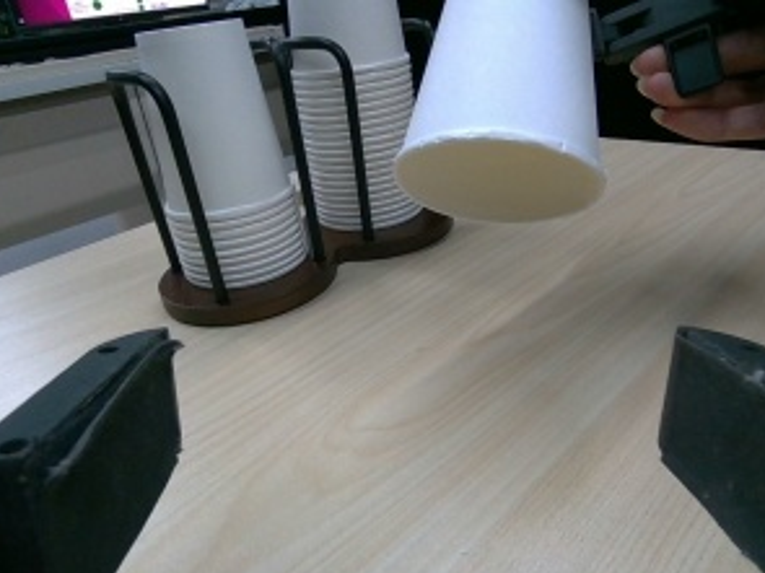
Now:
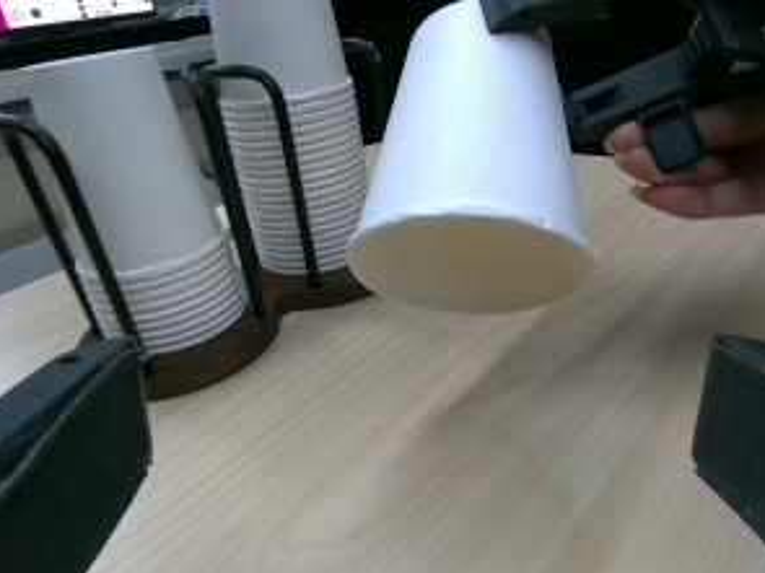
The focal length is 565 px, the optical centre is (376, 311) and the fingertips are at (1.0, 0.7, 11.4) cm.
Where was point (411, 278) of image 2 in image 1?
[449, 195]
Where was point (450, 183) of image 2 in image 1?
[484, 110]
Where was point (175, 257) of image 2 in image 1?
[252, 201]
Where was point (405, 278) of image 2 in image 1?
[445, 194]
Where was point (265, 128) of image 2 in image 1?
[333, 94]
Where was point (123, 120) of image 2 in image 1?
[217, 79]
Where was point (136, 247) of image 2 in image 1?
[219, 190]
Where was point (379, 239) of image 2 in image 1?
[423, 159]
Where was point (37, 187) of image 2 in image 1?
[136, 139]
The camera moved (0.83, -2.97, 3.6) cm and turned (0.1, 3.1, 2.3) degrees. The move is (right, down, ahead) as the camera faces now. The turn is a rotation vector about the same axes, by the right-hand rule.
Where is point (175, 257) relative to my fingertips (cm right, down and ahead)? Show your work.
In image 1: (252, 201)
Lens distortion: small
Without the rotation = (252, 201) rotated by (-0.1, -3.1, -2.3) degrees = (215, 206)
Parallax in y = 206 - 257 = -51 px
Pixels from centre = 206 - 311 = -105 px
Depth = (focal length × move down - pixels from centre × move ahead) / parallax = (565 × (-2.97) - (-105) × 3.6) / (-51) = (-1678.05 - (-378)) / (-51) = -1300.05 / (-51) = 25.5 cm
Right of the camera = (x - centre x) × depth / focal length = (175 - 376) × 25.5 / 565 = -9.1 cm
Down from the camera = (y - centre y) × depth / focal length = (257 - 311) × 25.5 / 565 = -2.4 cm
From the fingertips = (right, down, depth) - fingertips = (-9.1, -2.4, 25.5) - (1.0, 0.7, 11.4) = (-10.1, -3.1, 14.1) cm
If I closed now, would that point be between the fingertips? no
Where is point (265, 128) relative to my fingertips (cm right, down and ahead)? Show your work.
In image 1: (333, 94)
Lens distortion: small
Without the rotation = (333, 94) rotated by (-0.1, -3.1, -2.3) degrees = (293, 96)
Parallax in y = 96 - 128 = -32 px
Pixels from centre = 96 - 311 = -215 px
Depth = (focal length × move down - pixels from centre × move ahead) / parallax = (565 × (-2.97) - (-215) × 3.6) / (-32) = (-1678.05 - (-774)) / (-32) = -904.05 / (-32) = 28.3 cm
Right of the camera = (x - centre x) × depth / focal length = (265 - 376) × 28.3 / 565 = -5.6 cm
Down from the camera = (y - centre y) × depth / focal length = (128 - 311) × 28.3 / 565 = -9.2 cm
From the fingertips = (right, down, depth) - fingertips = (-5.6, -9.2, 28.3) - (1.0, 0.7, 11.4) = (-6.6, -9.9, 16.9) cm
If I closed now, would that point be between the fingertips? no
